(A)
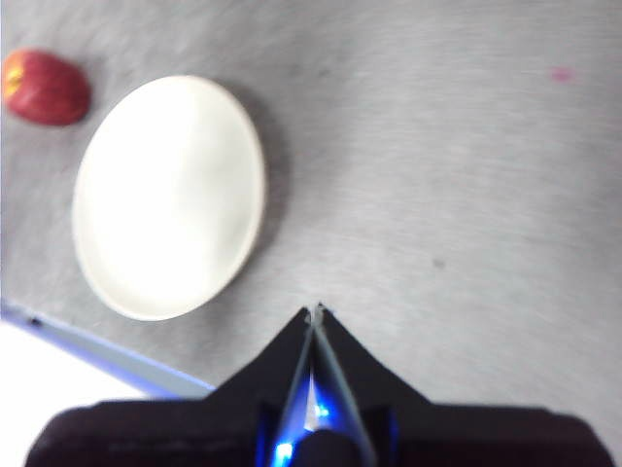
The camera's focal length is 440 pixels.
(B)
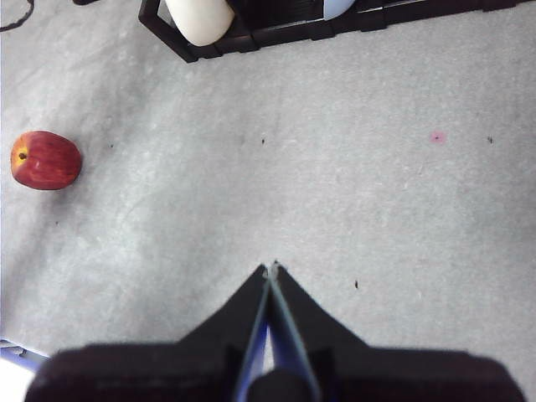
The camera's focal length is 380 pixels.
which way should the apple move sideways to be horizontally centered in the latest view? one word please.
right
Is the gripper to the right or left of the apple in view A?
right
